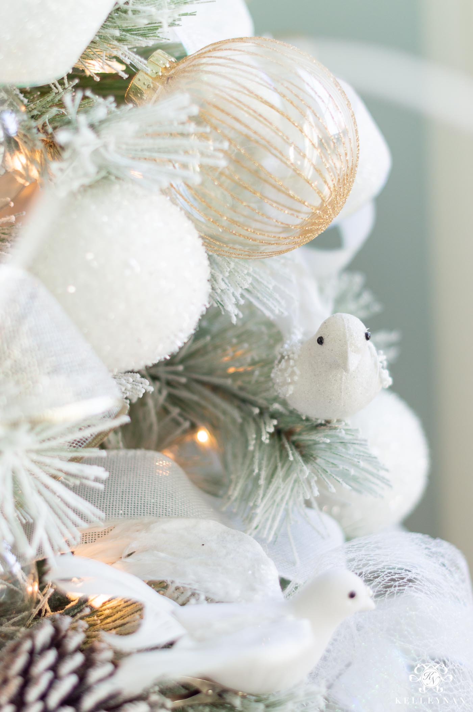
teleop here, will the white glittered ball ornament located at [120, 269] fit between the pads at 3.4 cm open? Answer yes or no. no
Is the white glittered ball ornament located at [120, 269] farther from the camera than the ornament cap located at [149, 78], or is it the other way around? the ornament cap
Before I do anything, I need to know how wide the gold striped ball ornament located at [261, 144] is. approx. 10.0 cm
How much length does the ornament cap located at [149, 78] have? approx. 2.9 cm
